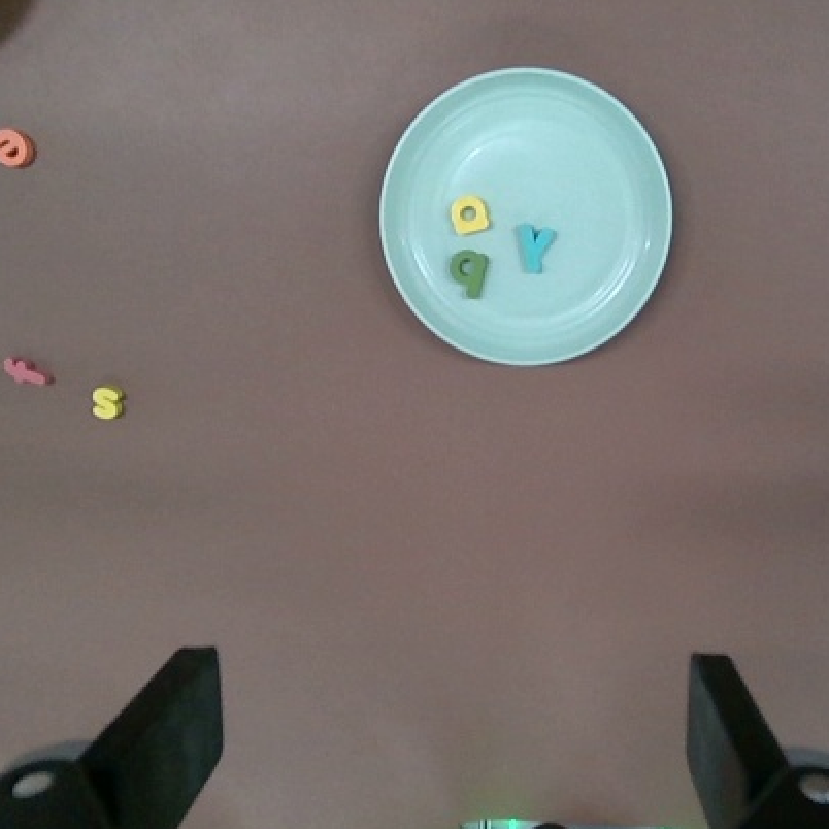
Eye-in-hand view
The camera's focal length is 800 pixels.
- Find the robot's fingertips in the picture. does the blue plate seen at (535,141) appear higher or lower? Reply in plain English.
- In the picture, the blue plate seen at (535,141) appears higher than the robot's fingertips.
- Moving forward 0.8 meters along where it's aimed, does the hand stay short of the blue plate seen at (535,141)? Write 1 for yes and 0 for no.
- 0
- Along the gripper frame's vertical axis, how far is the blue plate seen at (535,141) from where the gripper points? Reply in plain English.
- For the arm to point straight at the blue plate seen at (535,141), its up/down shift in the gripper frame is 0.178 meters up.
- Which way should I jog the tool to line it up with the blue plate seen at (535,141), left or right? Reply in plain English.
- With the gripper as reference, the blue plate seen at (535,141) sits to the right.
